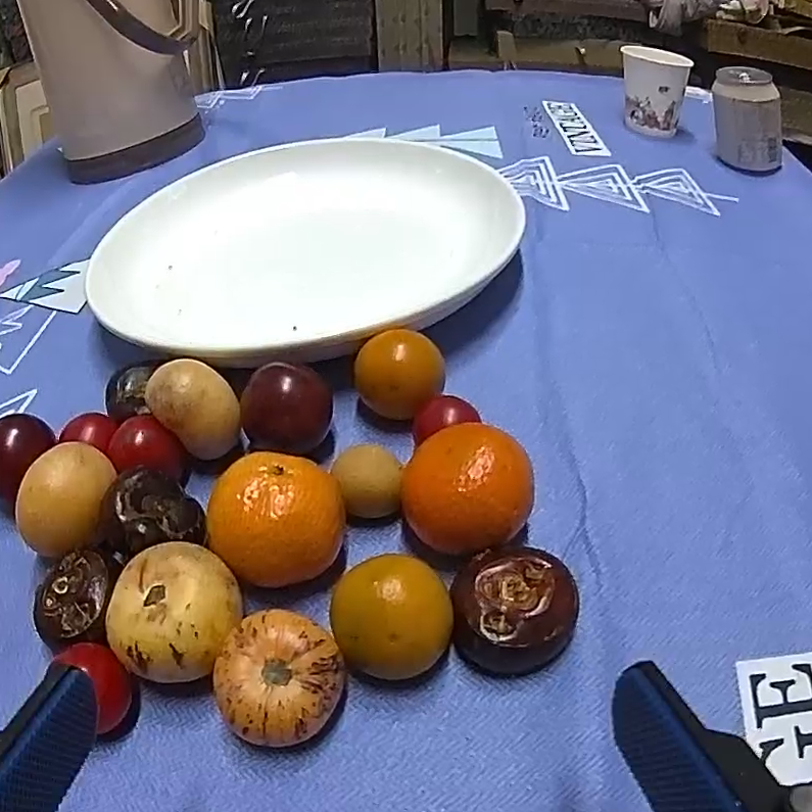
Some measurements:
Question: If this photo were rotated a full 360 degrees, would the yellow fruit seen at (x=388, y=608) end up to the right or left of the paper cup seen at (x=655, y=78)?
Answer: left

Question: Would the yellow fruit seen at (x=388, y=608) take up less of the picture if it were relocated to the paper cup seen at (x=655, y=78)'s position?
Answer: yes

Question: If a tool sweeps the yellow fruit seen at (x=388, y=608) rightward in the camera image, does the yellow fruit seen at (x=388, y=608) get closer to the small can seen at (x=746, y=92)?
Answer: yes

Question: If the camera moved only as far as the paper cup seen at (x=655, y=78) is away, would it still fall short of the yellow fruit seen at (x=388, y=608)?
Answer: no

Question: If you were aiming the camera, would you swing it left or right to put the paper cup seen at (x=655, y=78) dead centre?
Answer: right

